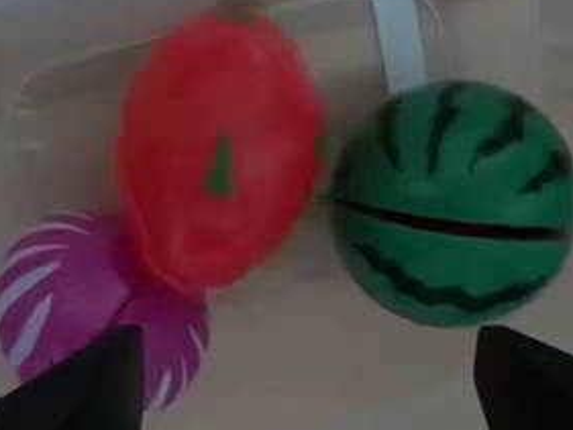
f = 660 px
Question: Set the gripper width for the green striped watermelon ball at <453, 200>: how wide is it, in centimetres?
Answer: 5.9 centimetres

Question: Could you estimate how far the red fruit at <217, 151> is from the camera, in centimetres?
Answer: 14.2 centimetres

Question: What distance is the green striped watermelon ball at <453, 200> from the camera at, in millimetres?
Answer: 145 millimetres

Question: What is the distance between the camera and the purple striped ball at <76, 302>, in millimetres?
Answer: 154 millimetres

